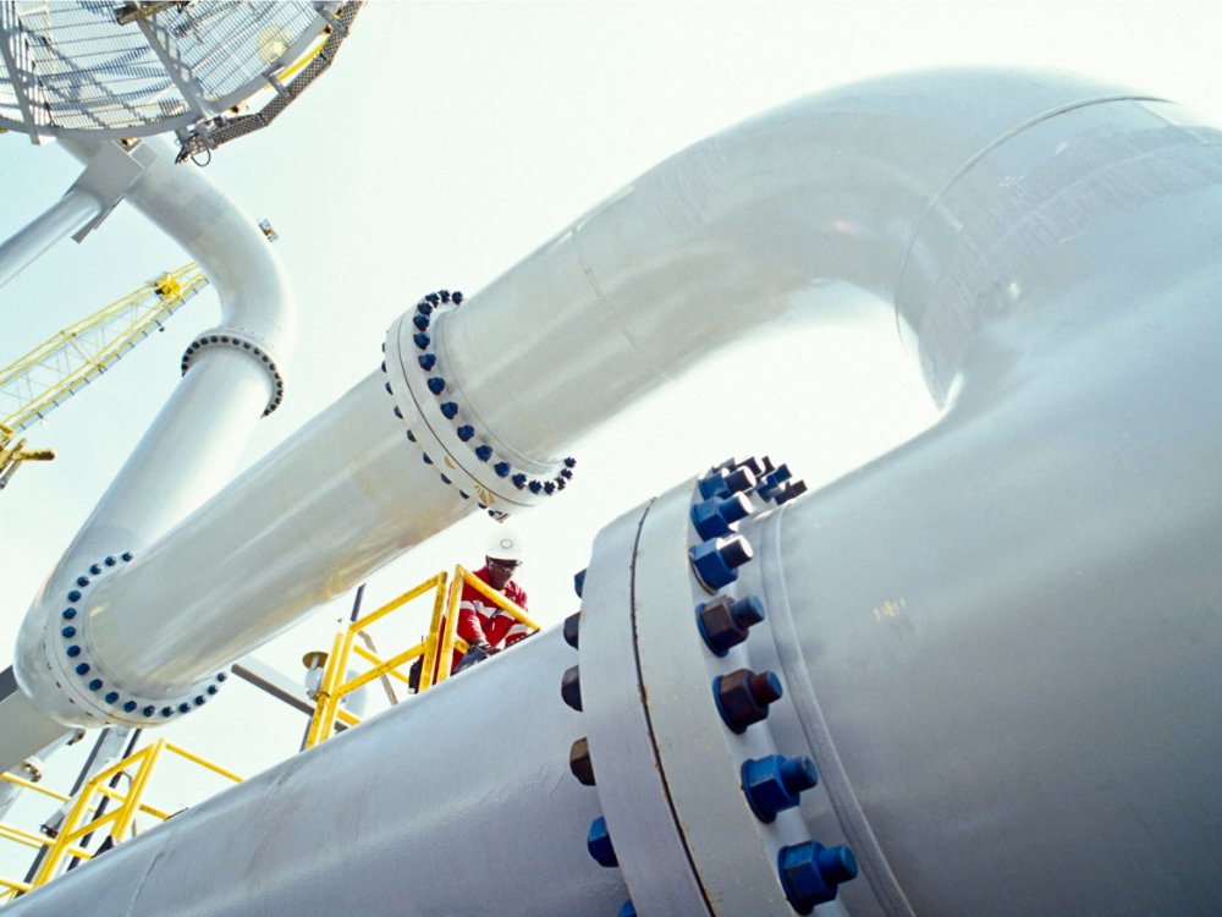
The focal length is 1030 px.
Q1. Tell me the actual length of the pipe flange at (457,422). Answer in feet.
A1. About 2.9 feet

